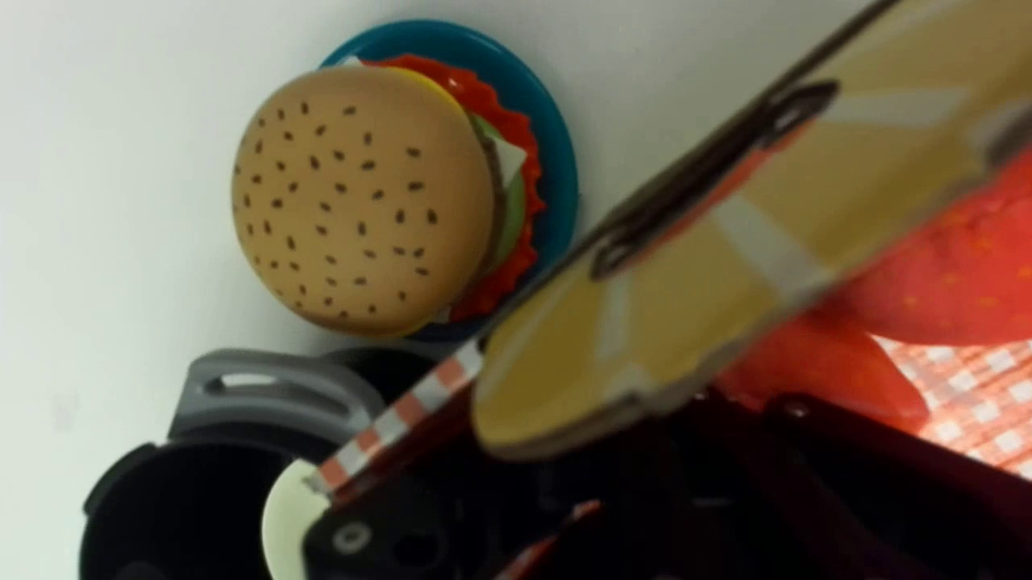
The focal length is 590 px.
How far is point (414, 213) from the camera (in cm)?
12.8
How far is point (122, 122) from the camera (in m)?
0.214
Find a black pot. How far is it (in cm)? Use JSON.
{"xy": [177, 498], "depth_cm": 15.9}
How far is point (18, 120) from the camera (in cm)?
22.5
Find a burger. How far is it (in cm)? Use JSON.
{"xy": [389, 204], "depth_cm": 12.7}
